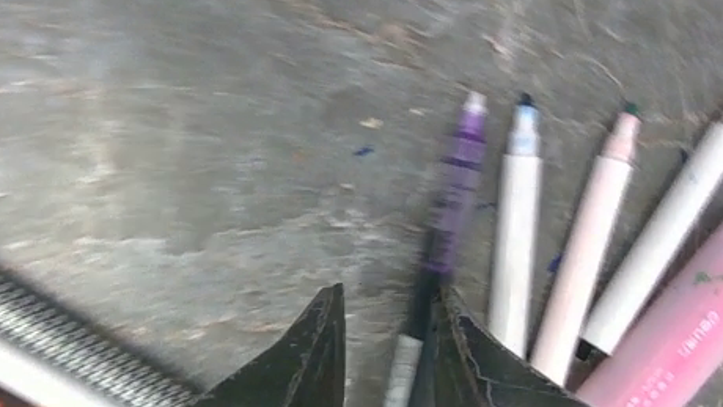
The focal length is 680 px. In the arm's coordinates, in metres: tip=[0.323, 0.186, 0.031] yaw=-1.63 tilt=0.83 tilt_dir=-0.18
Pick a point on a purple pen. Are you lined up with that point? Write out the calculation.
Purple pen: at (451, 212)
Going straight down, the gripper lands at: (377, 283)
Gap right in the image ≈ 0.019 m
Gap up in the image ≈ 0.017 m
Image right, in the arm's axes = (cos(yaw), sin(yaw)) = (cos(-1.63), sin(-1.63)) = (-0.059, -0.998)
Image up, in the arm's axes = (-sin(yaw), cos(yaw)) = (0.998, -0.059)
Move = gap right × image right + gap up × image up = 0.019 × (-0.059, -0.998) + 0.017 × (0.998, -0.059) = (0.016, -0.020) m
Goal = tip + move = (0.323, 0.186) + (0.016, -0.020) = (0.339, 0.166) m
Length of the move = √(0.016² + (-0.020)²) = 0.026 m
Lined up (within 0.02 m)? 0.026 ≥ 0.02, so no
